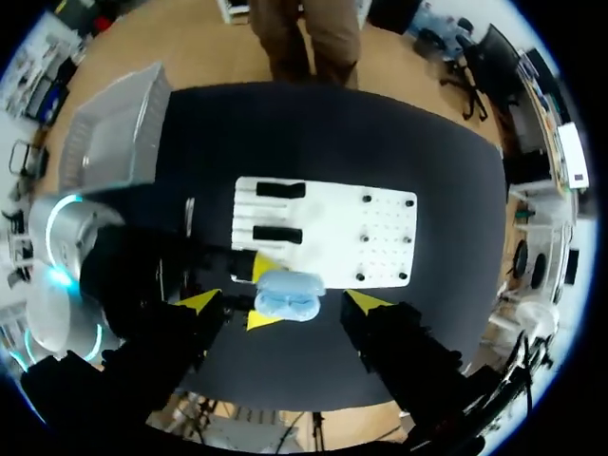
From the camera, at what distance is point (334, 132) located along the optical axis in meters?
0.299

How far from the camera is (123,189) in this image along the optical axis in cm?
29.8

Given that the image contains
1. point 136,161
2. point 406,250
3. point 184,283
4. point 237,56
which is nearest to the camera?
point 184,283

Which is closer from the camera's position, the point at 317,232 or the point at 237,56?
the point at 317,232

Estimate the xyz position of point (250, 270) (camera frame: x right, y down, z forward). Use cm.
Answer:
(-3.1, 3.6, 14.7)

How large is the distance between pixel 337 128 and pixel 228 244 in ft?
0.839

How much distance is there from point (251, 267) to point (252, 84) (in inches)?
12.84

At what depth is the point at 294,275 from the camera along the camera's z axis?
13.4 cm

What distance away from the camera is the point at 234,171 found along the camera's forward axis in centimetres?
29.9

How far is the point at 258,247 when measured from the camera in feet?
0.967

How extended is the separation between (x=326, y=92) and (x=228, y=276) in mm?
355

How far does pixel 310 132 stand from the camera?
29.9 cm

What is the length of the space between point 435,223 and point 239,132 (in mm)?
379

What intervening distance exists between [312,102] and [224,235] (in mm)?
264

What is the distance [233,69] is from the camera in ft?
3.426

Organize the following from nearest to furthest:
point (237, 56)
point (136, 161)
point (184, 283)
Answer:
point (184, 283), point (136, 161), point (237, 56)

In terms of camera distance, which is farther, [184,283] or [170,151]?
[170,151]

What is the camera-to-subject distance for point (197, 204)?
11.77 inches

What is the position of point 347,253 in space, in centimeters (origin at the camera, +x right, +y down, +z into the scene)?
(8.5, 4.7, 29.5)

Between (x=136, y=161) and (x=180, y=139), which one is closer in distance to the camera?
(x=136, y=161)

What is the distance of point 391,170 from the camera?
0.984 ft

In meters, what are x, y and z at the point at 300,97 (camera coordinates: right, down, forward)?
(0.016, -0.215, 0.299)

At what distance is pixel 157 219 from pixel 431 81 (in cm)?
193.1
